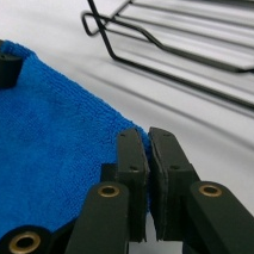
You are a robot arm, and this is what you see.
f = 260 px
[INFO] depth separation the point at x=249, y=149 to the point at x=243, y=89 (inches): 1.0
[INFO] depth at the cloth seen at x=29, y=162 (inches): 6.6
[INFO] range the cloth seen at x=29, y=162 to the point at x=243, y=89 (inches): 6.1
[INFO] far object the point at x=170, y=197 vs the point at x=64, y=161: point at x=64, y=161
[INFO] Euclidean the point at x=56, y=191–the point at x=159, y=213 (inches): 3.7
